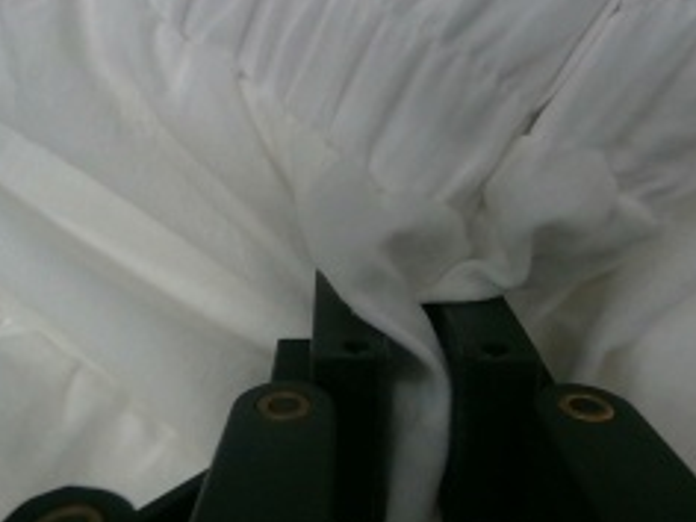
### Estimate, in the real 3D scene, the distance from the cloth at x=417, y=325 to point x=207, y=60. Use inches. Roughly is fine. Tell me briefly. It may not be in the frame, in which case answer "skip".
The Euclidean distance from the cloth at x=417, y=325 to point x=207, y=60 measures 3 inches.

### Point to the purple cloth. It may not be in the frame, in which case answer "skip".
skip

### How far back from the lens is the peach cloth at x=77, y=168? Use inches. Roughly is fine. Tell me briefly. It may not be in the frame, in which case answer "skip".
skip

